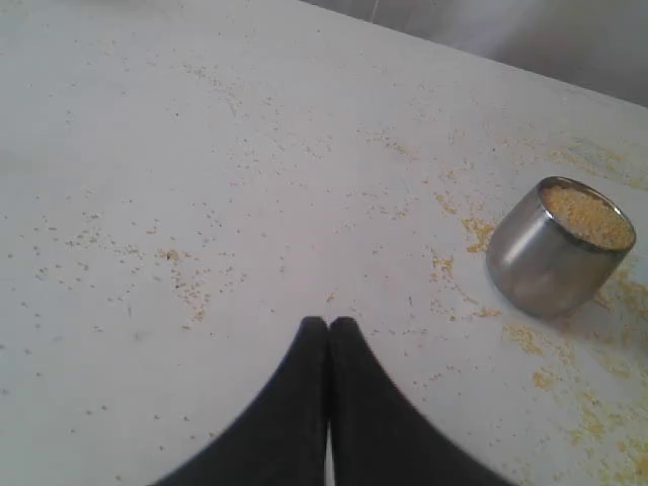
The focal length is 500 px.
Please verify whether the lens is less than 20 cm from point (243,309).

no

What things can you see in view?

I can see a silver metal cup filled with orange-yellow grains, loose grains scattered on a white surface, and my dark gripper fingers.

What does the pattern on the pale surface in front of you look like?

It is speckled with scattered small orange-brown crumbs or grains.

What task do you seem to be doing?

Possibly scooping or pouring grains

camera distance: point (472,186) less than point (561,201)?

no

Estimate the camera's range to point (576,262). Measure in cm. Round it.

30 cm

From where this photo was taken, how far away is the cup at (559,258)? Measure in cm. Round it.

30 cm

